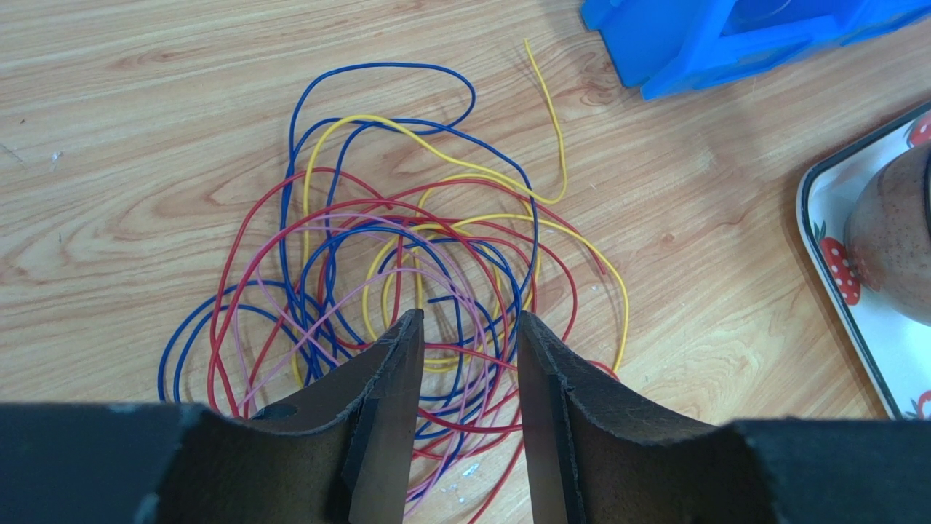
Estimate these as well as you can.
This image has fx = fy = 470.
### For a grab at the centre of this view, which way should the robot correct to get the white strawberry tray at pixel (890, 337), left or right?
right

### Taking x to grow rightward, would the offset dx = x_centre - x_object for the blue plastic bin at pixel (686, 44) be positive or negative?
negative

